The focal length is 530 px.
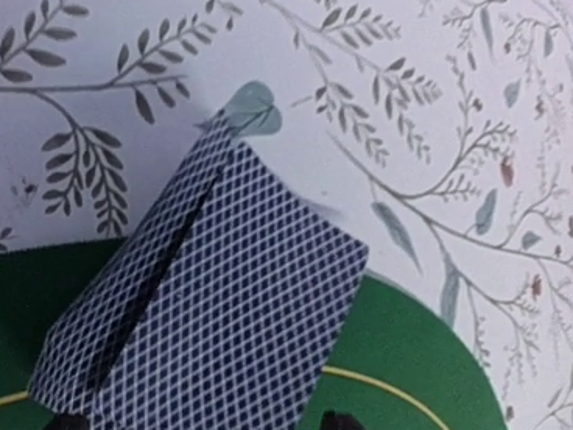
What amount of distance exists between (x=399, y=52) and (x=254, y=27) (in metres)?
0.078

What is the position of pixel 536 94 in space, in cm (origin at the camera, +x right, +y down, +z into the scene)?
(16.3, -7.3, 31.2)

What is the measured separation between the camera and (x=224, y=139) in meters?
0.151

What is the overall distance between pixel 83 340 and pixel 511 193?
24.0 cm

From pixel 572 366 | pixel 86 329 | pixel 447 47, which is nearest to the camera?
pixel 86 329

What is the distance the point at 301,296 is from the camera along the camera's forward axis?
151 mm

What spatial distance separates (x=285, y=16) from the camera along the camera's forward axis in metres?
0.178

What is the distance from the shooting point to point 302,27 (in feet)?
0.600

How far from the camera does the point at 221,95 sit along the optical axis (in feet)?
0.521

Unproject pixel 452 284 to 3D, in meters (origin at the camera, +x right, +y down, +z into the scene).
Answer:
(0.075, 0.032, 0.233)

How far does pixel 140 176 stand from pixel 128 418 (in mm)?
64

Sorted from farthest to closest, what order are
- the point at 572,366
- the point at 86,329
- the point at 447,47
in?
1. the point at 572,366
2. the point at 447,47
3. the point at 86,329

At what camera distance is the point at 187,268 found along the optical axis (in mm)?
130

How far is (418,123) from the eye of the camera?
0.223 m

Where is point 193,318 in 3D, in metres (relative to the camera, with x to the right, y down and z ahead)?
(-0.023, 0.026, 0.129)

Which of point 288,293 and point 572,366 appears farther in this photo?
point 572,366

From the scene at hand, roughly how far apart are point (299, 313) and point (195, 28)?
0.091 m

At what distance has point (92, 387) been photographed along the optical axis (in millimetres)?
111

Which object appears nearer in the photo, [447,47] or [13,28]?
[13,28]

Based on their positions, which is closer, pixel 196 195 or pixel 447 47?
pixel 196 195

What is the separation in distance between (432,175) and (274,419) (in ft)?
0.427

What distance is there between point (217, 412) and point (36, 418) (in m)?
0.046

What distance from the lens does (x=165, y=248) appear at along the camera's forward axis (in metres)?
0.129
